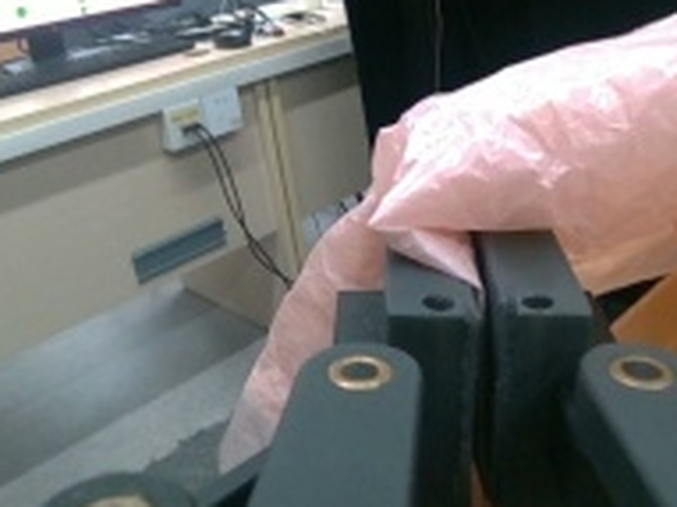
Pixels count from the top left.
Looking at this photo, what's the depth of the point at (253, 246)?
170.3 cm
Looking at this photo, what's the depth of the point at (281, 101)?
165.0 cm
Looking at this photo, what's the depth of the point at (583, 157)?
10.1 cm
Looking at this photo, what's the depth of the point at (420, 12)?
142.5 cm
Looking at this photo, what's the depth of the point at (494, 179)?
9.9 cm
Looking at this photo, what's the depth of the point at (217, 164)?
158.5 cm
